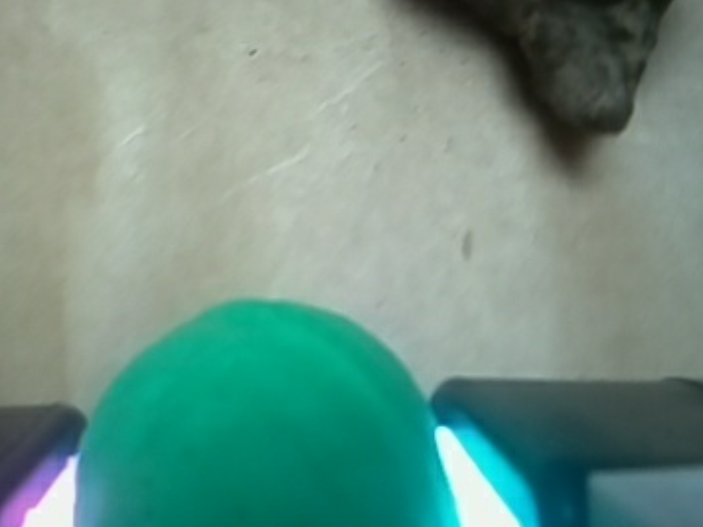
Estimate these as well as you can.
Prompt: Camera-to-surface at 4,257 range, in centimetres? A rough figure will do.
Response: 7

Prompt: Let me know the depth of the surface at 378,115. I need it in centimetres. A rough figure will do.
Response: 8

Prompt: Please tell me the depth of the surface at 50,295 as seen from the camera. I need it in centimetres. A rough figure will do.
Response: 7

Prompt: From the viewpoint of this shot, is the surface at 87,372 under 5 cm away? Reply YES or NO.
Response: NO

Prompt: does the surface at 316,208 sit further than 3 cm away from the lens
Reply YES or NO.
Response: YES

